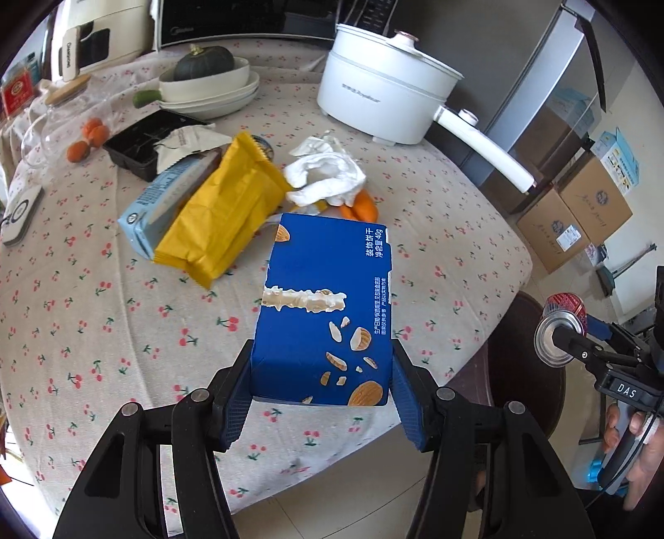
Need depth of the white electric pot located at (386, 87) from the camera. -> 11.3 inches
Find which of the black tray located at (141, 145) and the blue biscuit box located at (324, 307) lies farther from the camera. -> The black tray
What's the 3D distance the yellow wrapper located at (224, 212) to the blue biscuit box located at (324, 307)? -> 4.7 inches
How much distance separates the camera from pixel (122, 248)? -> 7.3 inches
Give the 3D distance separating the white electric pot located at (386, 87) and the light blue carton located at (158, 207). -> 13.3 inches
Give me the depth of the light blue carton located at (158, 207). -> 6.5 inches
